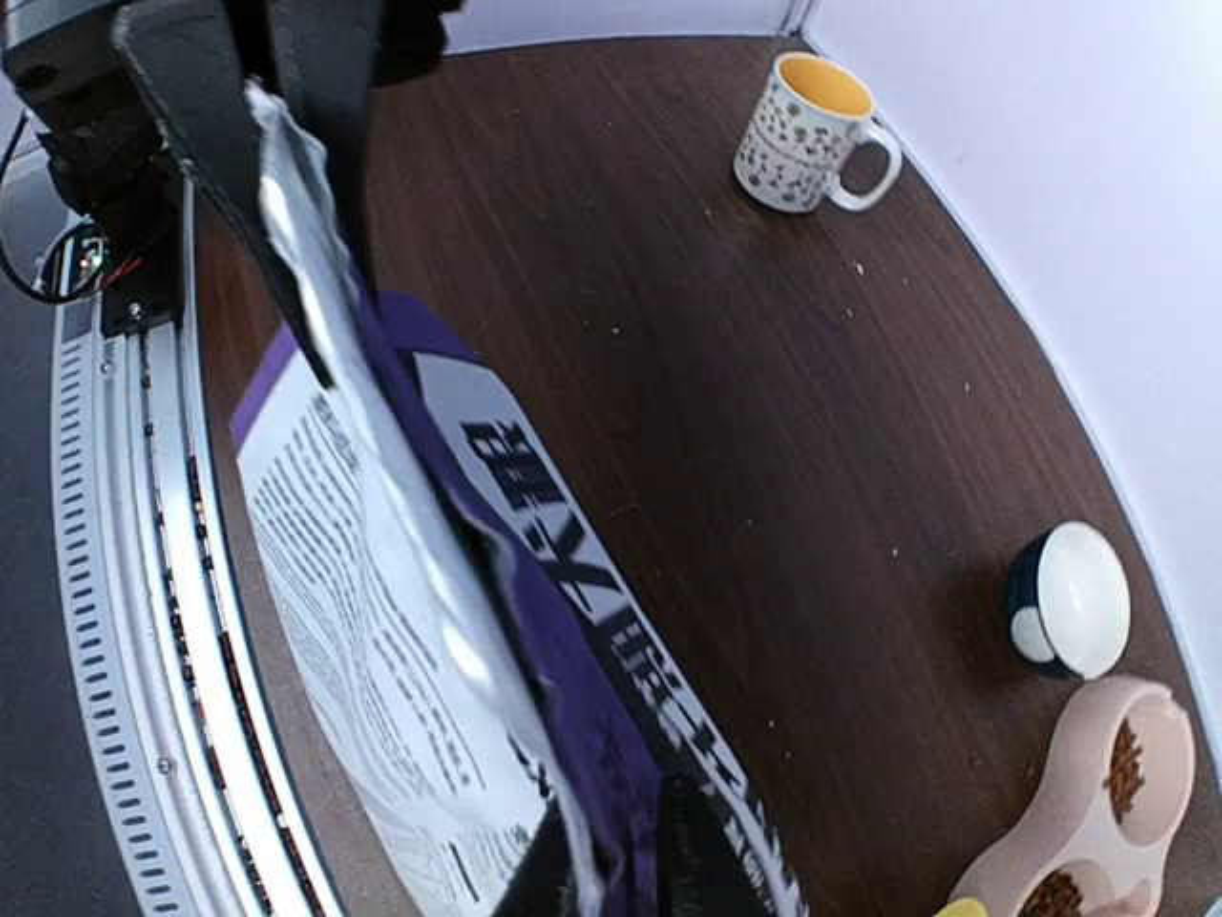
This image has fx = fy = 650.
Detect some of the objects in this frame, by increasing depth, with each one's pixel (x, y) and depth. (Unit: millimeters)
1. dark blue cup: [1066, 595], 408 mm
2. white mug: [810, 113], 431 mm

